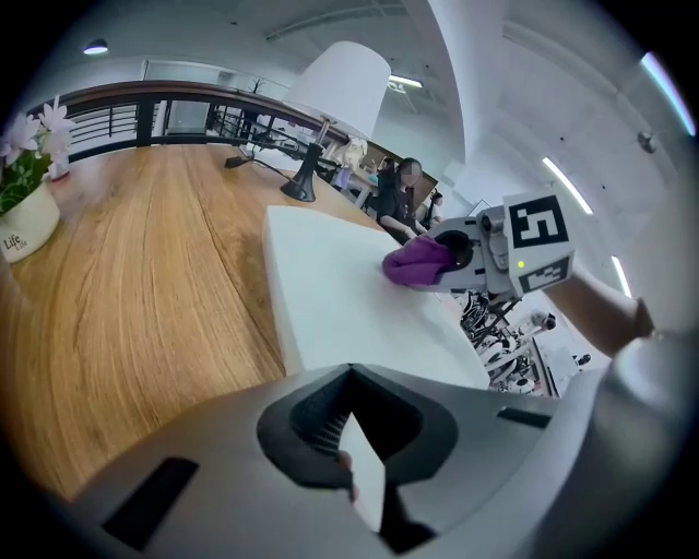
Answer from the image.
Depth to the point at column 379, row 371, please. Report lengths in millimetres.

around 91 millimetres

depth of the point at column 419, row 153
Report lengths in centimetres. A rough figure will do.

around 304 centimetres

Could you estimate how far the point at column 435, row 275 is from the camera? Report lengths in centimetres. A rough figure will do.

around 19 centimetres

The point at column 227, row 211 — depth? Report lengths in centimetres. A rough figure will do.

around 23 centimetres

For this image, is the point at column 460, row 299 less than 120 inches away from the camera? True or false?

true

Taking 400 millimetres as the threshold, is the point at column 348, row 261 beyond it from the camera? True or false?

false

